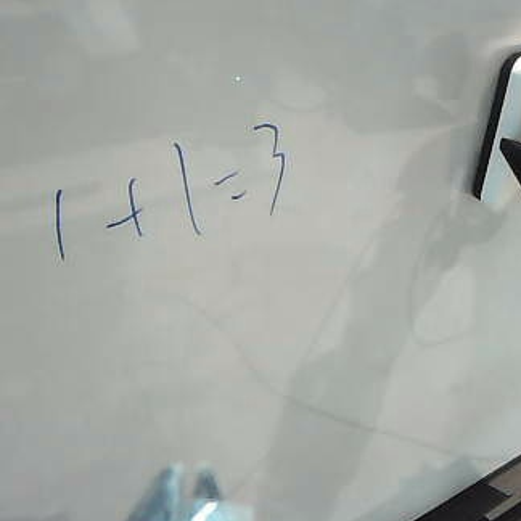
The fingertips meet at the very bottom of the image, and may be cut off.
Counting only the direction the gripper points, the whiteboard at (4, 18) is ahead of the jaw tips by 25.2 cm.
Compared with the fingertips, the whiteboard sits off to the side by 10.4 cm left.
